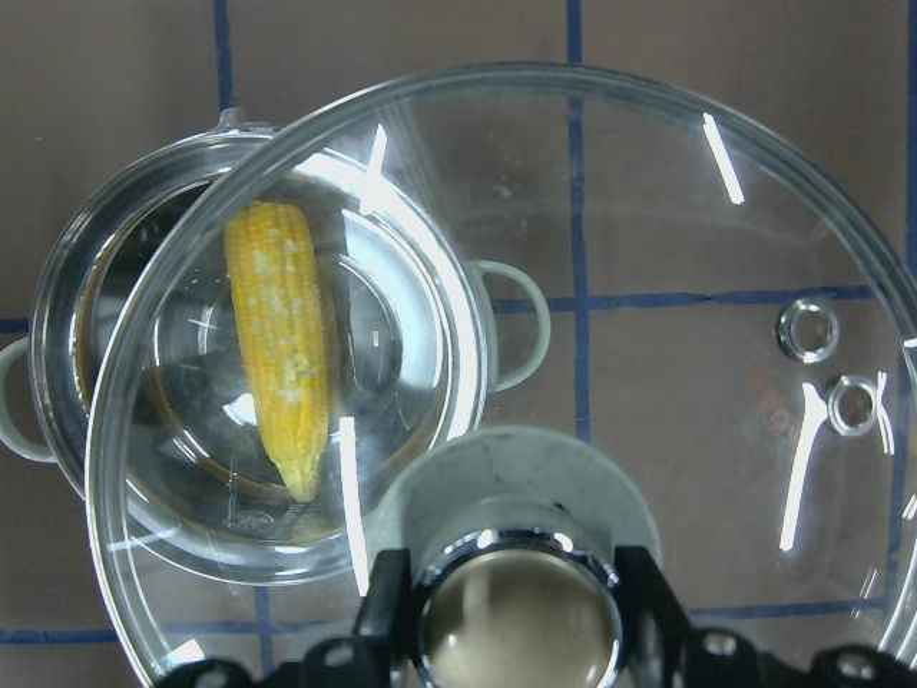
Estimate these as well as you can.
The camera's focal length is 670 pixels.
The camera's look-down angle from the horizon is 84 degrees.
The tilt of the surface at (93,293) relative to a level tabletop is 58 degrees.
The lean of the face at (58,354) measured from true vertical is 49 degrees.
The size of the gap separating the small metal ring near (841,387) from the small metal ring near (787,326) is 19 mm.
